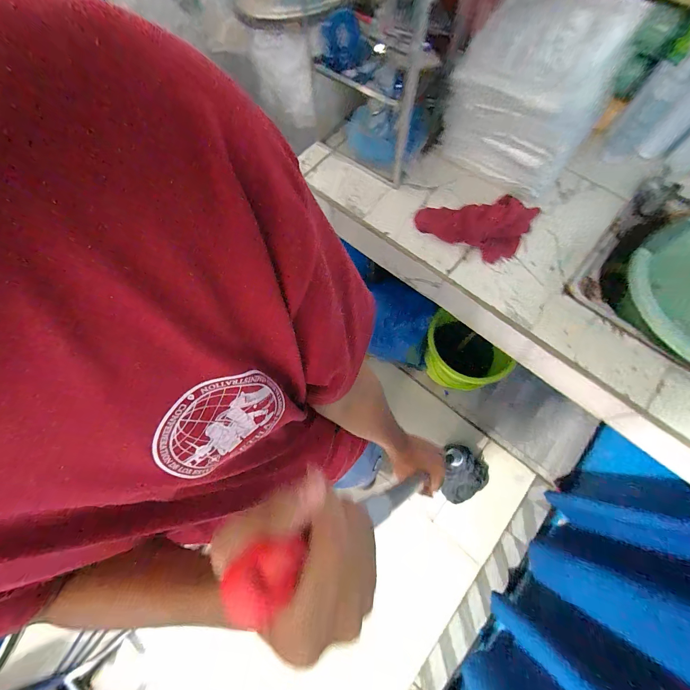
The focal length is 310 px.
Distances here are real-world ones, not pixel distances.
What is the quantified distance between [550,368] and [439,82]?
0.58 meters

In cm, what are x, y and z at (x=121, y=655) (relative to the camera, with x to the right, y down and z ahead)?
(-77.7, 107.9, 106.1)

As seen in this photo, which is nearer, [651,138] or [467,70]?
[467,70]

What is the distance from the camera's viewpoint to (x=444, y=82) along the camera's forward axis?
0.58 meters

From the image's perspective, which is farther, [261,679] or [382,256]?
[261,679]

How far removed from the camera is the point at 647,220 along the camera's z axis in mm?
617

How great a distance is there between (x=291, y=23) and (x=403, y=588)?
1.61 metres

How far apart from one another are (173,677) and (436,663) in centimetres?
91.4

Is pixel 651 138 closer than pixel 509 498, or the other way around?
pixel 651 138

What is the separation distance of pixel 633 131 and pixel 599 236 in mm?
226

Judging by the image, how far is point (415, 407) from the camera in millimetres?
1323

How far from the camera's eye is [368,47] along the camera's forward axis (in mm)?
525

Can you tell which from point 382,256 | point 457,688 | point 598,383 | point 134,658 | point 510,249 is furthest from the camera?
point 134,658

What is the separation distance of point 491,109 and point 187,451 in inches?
28.72

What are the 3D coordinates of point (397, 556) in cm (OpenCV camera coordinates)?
(19.5, 78.1, 113.0)

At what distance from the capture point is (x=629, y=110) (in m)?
0.61

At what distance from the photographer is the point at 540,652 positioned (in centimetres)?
81.9

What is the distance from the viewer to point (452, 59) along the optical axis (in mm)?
547

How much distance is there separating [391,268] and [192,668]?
1.54m

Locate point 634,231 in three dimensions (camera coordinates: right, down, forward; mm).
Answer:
(584, -230, 618)

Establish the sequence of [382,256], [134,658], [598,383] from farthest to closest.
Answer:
[134,658]
[382,256]
[598,383]

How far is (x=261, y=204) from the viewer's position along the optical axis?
0.415 ft

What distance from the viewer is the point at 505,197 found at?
2.063ft
